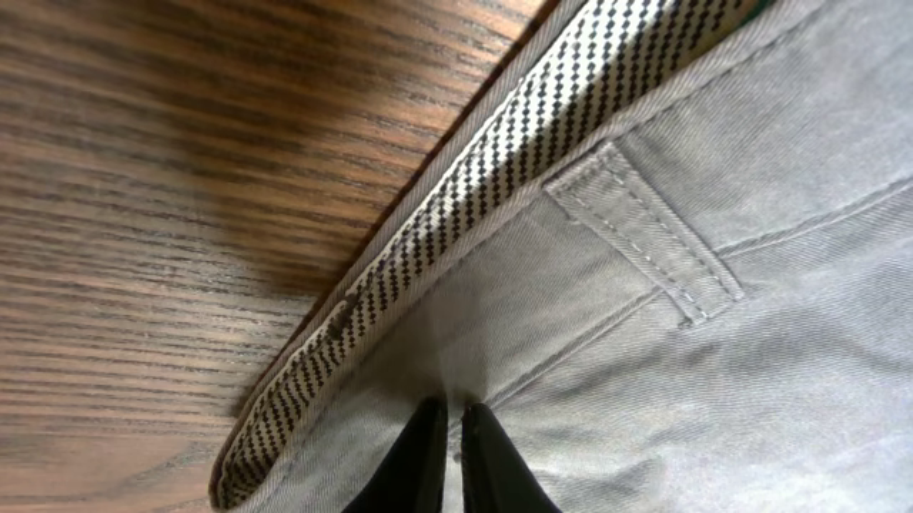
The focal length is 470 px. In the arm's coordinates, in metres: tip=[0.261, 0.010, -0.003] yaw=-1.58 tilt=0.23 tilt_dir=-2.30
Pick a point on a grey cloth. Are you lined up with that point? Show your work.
Grey cloth: at (666, 308)
Spot straight below the gripper: (453, 420)
Offset right in the image ≈ 0.041 m
Offset up in the image ≈ 0.024 m
Image right, in the arm's axes = (cos(yaw), sin(yaw)) = (cos(-1.58), sin(-1.58)) = (-0.009, -1.000)
Image up, in the arm's axes = (-sin(yaw), cos(yaw)) = (1.000, -0.009)
Move = offset right · image right + offset up · image up = 0.041 · (-0.009, -1.000) + 0.024 · (1.000, -0.009) = (0.024, -0.041) m
New position = tip + move = (0.261, 0.010) + (0.024, -0.041) = (0.285, -0.031) m
Distance to move = √(0.024² + (-0.041)²) = 0.048 m
Lined up (within 0.02 m)? 0.048 ≥ 0.02, so no
